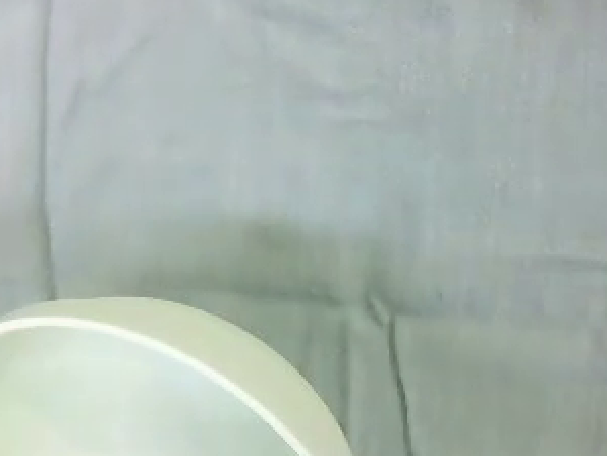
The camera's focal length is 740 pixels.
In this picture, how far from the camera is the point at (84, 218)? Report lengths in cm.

About 22.1 cm.

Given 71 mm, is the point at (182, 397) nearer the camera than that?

No.

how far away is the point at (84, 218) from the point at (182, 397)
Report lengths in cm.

About 8.0 cm.

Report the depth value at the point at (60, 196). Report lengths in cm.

About 22.1 cm.

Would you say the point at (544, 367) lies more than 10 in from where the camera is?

No.

